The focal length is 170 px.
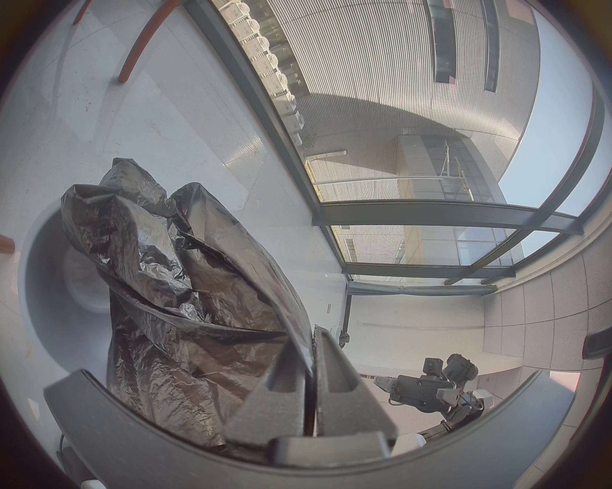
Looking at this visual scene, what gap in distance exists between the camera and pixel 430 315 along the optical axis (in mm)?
2460

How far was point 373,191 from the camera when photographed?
1.042 meters

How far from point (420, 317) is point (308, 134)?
333.0cm

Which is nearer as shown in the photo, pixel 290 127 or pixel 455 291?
pixel 290 127

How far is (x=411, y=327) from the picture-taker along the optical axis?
249.7 centimetres

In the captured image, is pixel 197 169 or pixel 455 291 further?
pixel 455 291

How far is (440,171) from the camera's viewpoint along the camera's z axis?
741mm

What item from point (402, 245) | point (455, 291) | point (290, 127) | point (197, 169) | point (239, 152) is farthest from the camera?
point (455, 291)

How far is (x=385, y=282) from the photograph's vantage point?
2.668 m

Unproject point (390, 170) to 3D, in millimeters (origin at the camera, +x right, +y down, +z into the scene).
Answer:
(492, -431, 844)

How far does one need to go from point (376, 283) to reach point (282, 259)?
238.6 centimetres

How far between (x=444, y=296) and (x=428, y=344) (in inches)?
37.59

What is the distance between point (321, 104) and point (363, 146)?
29.7 centimetres

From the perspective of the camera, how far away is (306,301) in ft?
3.989

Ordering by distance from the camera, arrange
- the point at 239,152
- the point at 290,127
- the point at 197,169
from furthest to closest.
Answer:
1. the point at 290,127
2. the point at 239,152
3. the point at 197,169

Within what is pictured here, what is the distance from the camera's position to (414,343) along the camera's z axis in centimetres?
236.1

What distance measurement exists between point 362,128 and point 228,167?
61.8cm

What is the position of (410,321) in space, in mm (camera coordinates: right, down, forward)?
(1912, 1399, 2546)

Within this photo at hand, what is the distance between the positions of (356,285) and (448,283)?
1.715 meters

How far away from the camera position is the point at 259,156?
0.656 m

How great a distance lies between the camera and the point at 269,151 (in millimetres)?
716

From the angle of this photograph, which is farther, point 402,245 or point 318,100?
point 402,245

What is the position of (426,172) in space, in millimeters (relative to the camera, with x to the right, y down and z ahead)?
(702, -419, 780)
